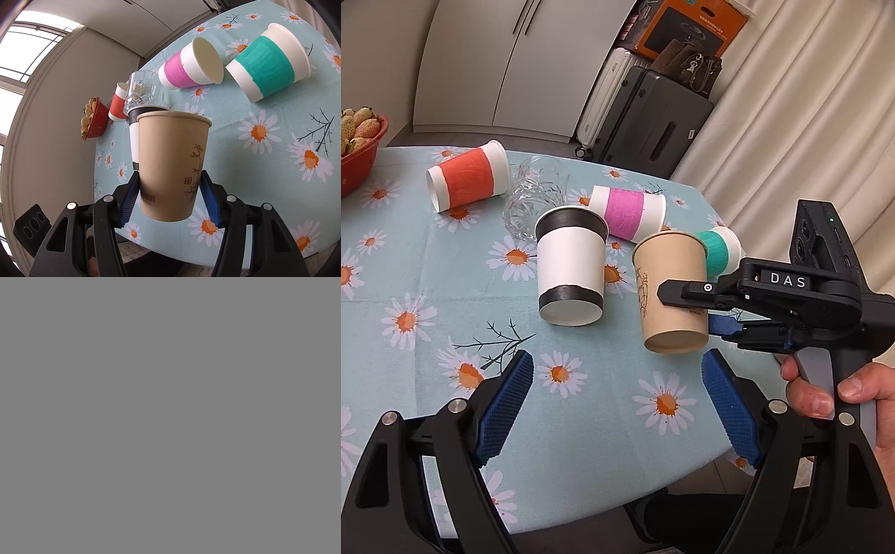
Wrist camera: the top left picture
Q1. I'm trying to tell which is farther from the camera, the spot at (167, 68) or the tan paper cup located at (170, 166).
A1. spot at (167, 68)

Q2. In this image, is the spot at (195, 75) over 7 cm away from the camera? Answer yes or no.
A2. Yes

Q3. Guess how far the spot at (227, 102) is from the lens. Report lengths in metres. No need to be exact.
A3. 0.16

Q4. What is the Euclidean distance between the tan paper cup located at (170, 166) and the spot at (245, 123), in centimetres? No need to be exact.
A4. 11

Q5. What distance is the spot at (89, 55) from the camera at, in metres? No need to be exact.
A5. 0.81

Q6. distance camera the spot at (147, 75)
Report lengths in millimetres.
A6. 228

